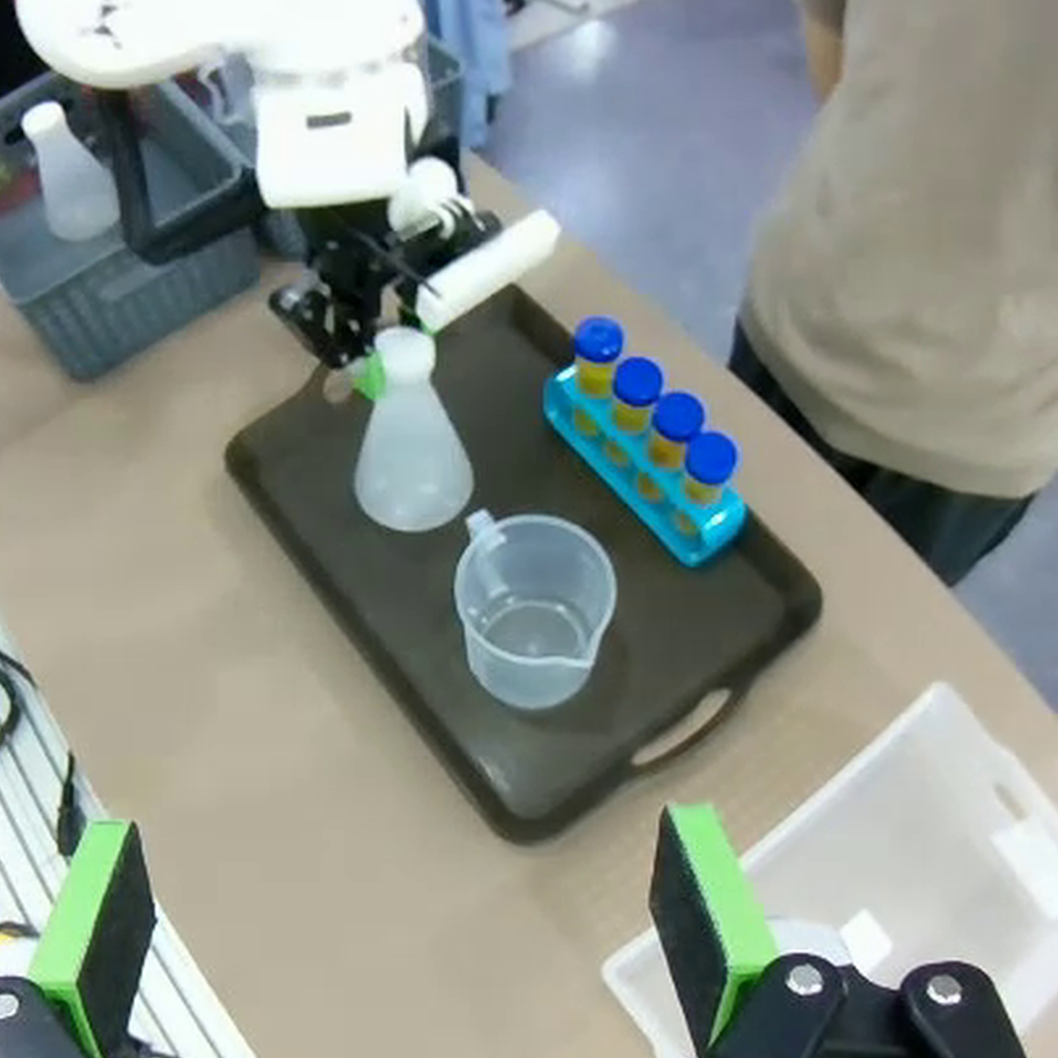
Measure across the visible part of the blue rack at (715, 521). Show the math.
True size ~ 17.5 cm
Edge pixels: (557, 375), (726, 544)
Apparent size = sqrt((726 - 557)**2 + (544 - 375)**2) = 239 px
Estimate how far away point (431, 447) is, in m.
0.623
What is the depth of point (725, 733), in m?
0.621
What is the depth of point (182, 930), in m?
0.607
